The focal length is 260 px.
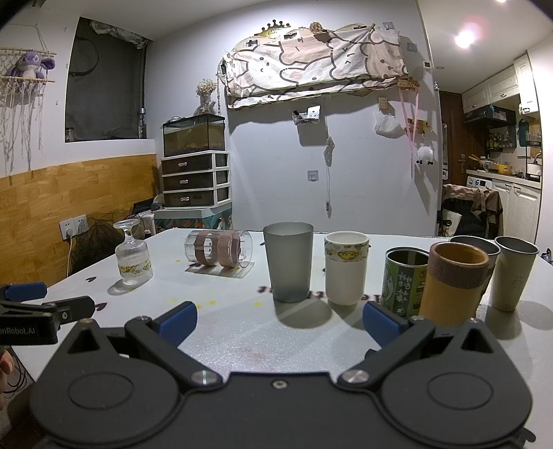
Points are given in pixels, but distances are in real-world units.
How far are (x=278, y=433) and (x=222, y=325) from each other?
31.9cm

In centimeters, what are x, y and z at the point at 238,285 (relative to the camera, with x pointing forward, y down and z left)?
(45.7, 8.2, 7.8)

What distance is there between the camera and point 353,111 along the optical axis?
1.127 meters

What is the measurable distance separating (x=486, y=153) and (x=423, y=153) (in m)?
2.608

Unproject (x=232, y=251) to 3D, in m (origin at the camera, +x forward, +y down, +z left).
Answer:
(0.513, 0.023, 0.101)

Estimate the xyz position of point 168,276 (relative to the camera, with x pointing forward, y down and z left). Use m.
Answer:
(0.493, 0.076, 0.236)

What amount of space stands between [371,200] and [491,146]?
272.9 cm

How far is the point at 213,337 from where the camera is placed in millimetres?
312

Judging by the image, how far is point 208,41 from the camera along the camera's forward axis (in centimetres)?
118.4

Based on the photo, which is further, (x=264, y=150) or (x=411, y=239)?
(x=264, y=150)

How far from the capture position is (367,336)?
0.296 meters

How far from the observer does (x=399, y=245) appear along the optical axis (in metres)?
0.604

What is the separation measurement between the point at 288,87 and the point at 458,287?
4.072ft

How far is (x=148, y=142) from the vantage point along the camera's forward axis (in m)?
1.423

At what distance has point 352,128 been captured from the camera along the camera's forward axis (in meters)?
1.156

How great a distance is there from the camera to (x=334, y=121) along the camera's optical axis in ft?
3.837

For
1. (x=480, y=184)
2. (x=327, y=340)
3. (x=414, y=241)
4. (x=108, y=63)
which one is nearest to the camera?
(x=327, y=340)

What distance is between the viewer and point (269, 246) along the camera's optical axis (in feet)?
1.219

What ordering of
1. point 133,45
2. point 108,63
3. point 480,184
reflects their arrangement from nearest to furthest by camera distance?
point 108,63 → point 133,45 → point 480,184

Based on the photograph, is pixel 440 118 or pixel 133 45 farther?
pixel 133 45

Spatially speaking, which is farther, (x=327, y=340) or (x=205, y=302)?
(x=205, y=302)

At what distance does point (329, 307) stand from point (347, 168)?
1.007 m

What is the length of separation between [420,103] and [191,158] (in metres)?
1.186
